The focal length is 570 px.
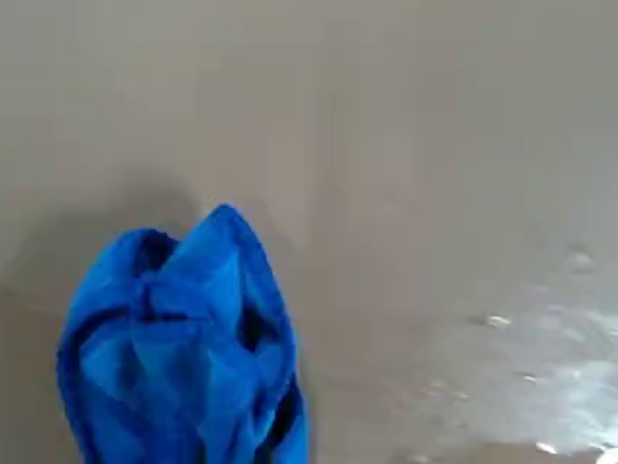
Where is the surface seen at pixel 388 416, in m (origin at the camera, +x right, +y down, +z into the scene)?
(0.026, 0.061, 0.186)

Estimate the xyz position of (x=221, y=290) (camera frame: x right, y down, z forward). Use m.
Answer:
(-0.023, 0.016, 0.148)

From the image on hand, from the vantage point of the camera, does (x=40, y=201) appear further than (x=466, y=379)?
No

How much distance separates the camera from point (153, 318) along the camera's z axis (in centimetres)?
13.9

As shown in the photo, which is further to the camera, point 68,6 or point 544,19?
point 544,19

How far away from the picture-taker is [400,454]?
0.187 metres

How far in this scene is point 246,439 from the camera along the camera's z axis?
127mm

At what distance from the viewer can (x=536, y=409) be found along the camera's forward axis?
0.655 ft

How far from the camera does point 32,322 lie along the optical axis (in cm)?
16.3

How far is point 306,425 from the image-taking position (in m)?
0.180

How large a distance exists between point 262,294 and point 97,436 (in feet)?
0.190

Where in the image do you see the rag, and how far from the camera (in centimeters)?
[182,352], 13.4 centimeters

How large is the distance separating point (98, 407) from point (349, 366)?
80 mm

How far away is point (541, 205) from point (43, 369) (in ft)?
0.557

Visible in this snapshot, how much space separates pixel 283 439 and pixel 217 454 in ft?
0.115

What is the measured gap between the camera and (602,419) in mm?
206

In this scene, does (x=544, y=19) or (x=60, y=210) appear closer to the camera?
(x=60, y=210)

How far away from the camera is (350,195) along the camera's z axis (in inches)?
7.19
